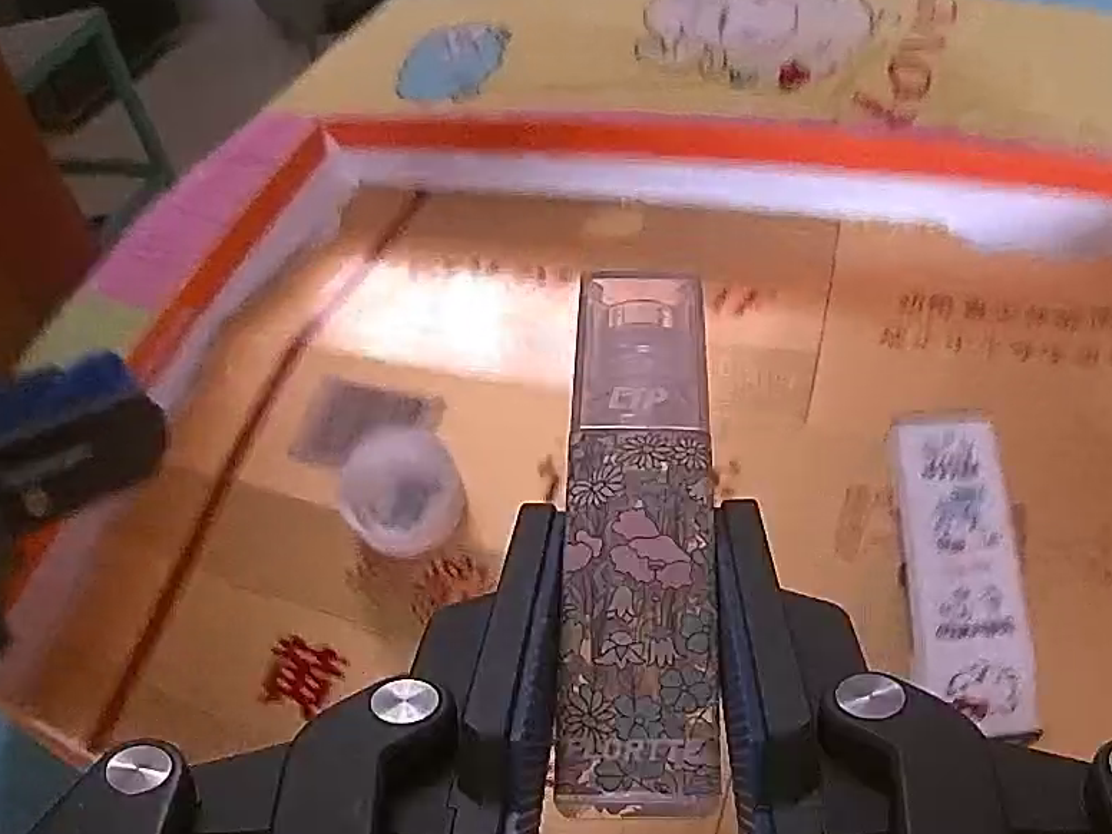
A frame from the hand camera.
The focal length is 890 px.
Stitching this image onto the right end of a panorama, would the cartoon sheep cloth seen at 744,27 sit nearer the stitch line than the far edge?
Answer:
no
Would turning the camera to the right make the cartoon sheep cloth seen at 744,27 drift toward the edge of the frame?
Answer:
no
